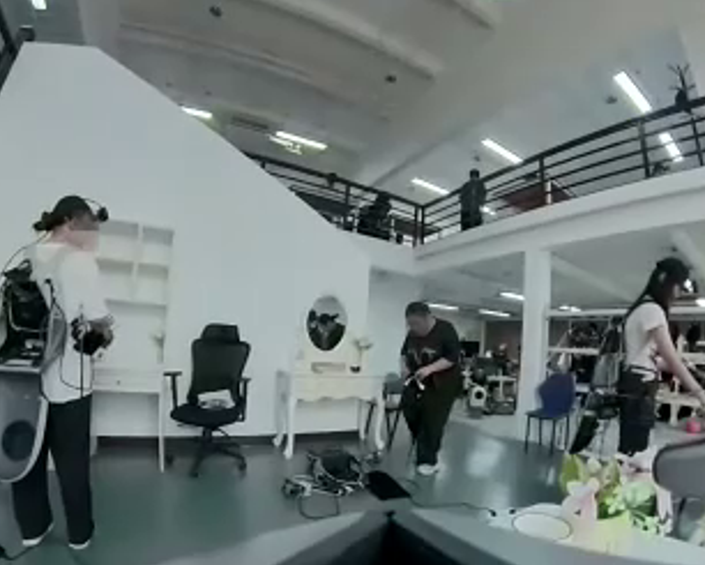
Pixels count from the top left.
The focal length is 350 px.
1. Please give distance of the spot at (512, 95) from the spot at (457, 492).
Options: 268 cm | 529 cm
529 cm
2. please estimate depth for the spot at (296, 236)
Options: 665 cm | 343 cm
343 cm
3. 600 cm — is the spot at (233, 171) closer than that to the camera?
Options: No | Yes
Yes
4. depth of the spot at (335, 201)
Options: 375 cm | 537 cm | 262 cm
537 cm
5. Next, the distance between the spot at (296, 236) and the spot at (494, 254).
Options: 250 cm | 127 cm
250 cm
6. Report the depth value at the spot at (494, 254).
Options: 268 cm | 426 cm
426 cm
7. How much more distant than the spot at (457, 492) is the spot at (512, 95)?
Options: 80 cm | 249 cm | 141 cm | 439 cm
249 cm
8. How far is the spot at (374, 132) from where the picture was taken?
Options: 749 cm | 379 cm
749 cm
